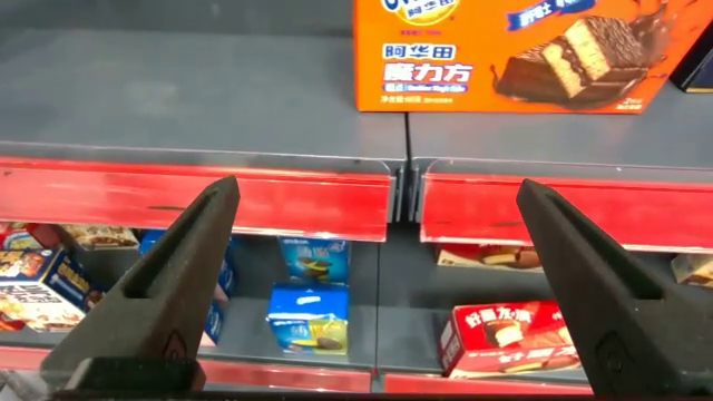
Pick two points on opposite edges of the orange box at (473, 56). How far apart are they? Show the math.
True span ≈ 17.4 cm
Edges: (355, 56), (682, 56)
Span in the image = 682 − 355 = 327 px
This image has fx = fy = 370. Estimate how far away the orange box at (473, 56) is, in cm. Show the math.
Distance from the camera = focal length × true span ÷ span in the image = 370 × 17.4 ÷ 327 = 19.7 cm
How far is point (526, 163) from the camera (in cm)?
19.7
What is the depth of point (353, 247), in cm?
62.9
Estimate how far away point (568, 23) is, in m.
0.18
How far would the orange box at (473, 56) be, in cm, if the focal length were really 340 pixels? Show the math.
Distance from the camera = focal length × true span ÷ span in the image = 340 × 17.4 ÷ 327 = 18.1 cm
